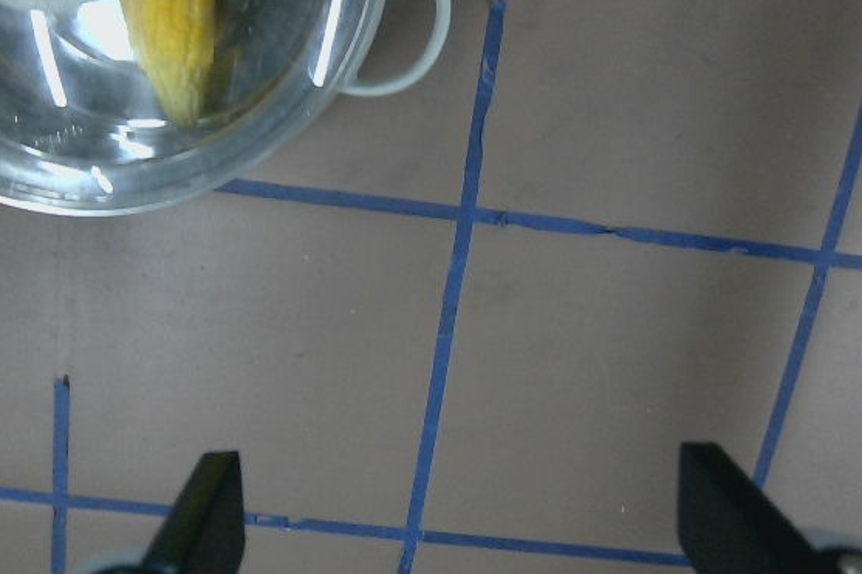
1. For alignment with the lid, is a rightward move of the end effector required? Format: JSON
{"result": false}
2. how far do the fingers have to go forward to get to the lid
[mm] Format: JSON
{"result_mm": 182}
